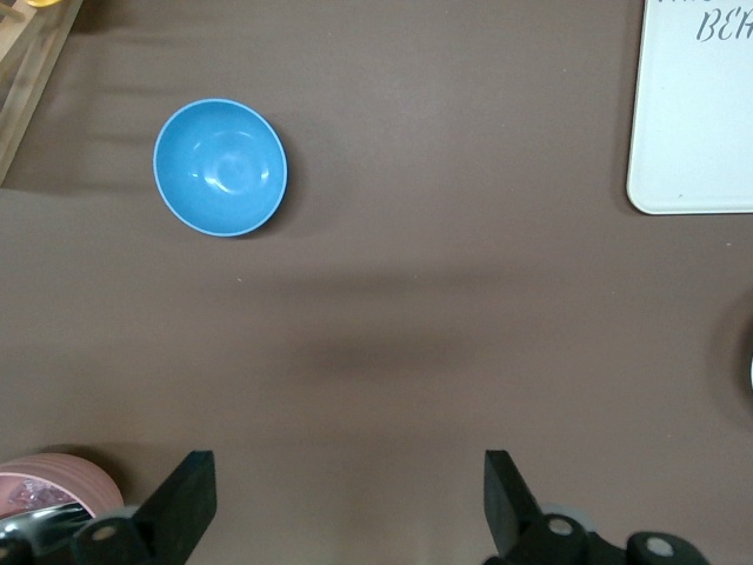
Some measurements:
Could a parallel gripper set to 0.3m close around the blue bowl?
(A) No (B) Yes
B
